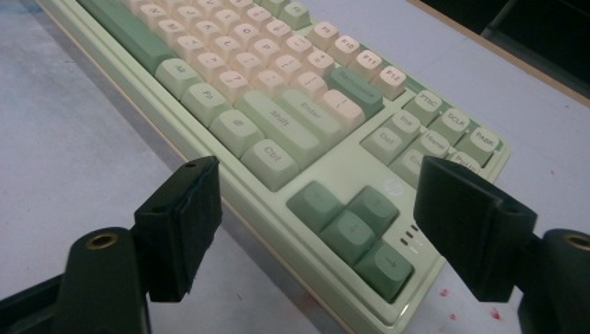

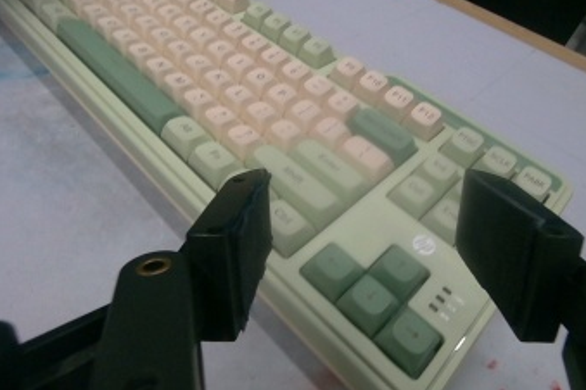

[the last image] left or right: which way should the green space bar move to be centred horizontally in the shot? right
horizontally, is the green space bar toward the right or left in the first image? left
